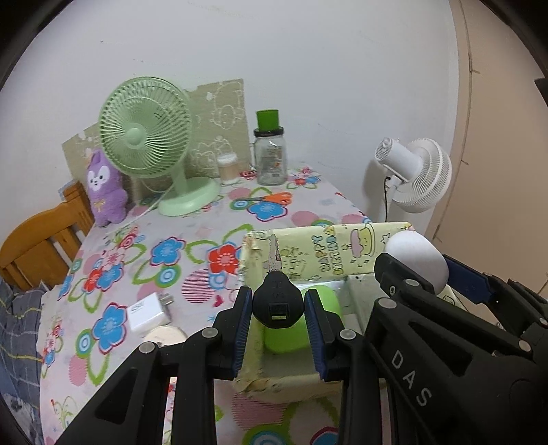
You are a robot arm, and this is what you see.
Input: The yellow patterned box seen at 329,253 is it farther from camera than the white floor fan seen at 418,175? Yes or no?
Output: No.
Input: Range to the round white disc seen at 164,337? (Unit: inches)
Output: About 8.7 inches.
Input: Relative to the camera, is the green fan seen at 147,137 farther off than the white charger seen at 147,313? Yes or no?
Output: Yes.
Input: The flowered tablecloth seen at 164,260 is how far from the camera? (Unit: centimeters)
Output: About 34.1 centimeters.
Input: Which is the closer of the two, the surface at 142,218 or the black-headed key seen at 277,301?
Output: The black-headed key seen at 277,301.
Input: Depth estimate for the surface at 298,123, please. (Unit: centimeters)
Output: About 57.5 centimeters.
